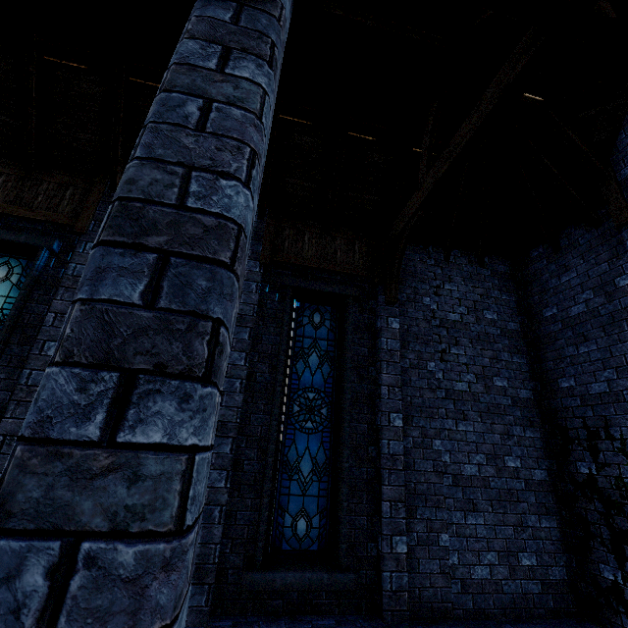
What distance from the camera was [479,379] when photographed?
21.8 ft

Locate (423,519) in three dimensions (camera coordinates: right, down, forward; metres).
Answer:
(1.89, 3.54, 5.41)

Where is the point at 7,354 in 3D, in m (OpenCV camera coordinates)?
(-5.08, 0.68, 5.21)

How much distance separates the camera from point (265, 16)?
1.74m

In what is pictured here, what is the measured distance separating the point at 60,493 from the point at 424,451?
6.10 meters

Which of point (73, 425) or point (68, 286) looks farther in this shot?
point (68, 286)

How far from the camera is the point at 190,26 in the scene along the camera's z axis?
62.3 inches

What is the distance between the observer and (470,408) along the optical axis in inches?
250

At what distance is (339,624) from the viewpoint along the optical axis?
4598mm

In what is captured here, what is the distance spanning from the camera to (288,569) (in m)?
4.89

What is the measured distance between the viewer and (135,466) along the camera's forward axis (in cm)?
84

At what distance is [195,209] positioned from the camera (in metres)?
1.17

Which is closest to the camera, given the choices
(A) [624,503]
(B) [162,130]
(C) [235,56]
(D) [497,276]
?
(B) [162,130]

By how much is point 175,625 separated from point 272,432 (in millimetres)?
4856

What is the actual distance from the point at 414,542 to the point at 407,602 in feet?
2.63

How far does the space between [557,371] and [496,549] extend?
364 centimetres

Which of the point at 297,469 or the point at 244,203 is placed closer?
the point at 244,203

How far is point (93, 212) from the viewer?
6.09 m

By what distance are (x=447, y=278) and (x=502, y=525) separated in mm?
4996

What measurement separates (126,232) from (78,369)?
0.48m

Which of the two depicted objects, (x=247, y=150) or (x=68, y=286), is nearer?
(x=247, y=150)

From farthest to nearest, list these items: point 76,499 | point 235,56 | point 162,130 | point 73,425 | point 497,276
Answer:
1. point 497,276
2. point 235,56
3. point 162,130
4. point 73,425
5. point 76,499

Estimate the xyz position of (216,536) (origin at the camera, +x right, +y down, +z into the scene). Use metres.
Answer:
(-1.45, 3.31, 4.68)
